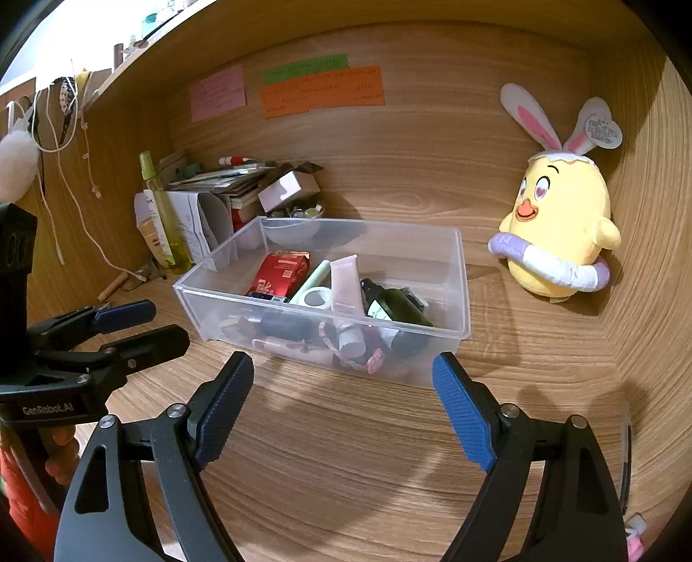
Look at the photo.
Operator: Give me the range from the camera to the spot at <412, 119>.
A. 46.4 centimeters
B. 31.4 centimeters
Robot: B
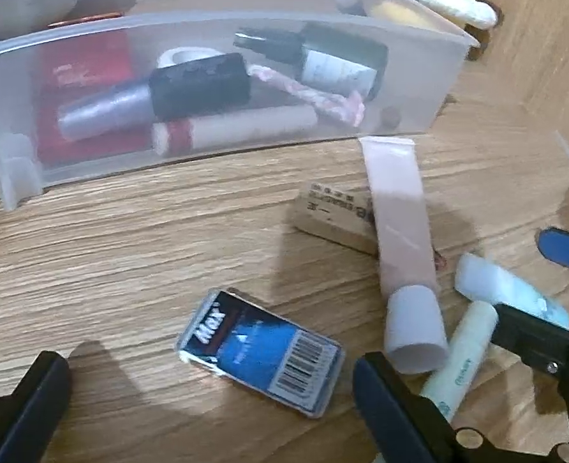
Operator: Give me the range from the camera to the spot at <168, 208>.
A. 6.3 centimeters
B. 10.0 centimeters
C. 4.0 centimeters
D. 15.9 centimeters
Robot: D
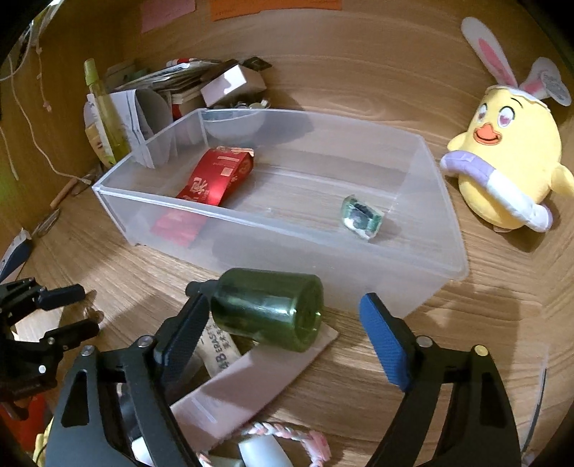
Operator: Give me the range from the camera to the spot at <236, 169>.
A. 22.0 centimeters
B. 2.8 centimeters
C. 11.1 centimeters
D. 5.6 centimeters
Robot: A
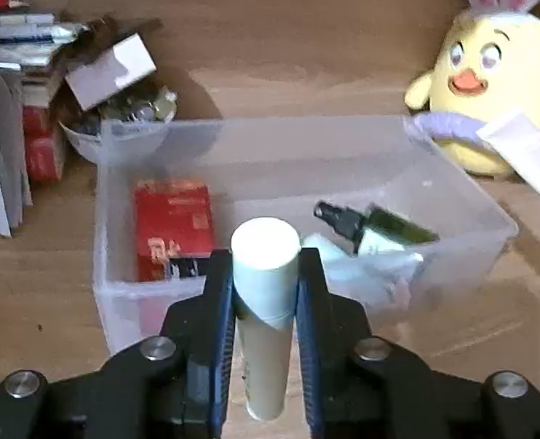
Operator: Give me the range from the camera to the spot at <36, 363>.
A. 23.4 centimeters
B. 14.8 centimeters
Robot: A
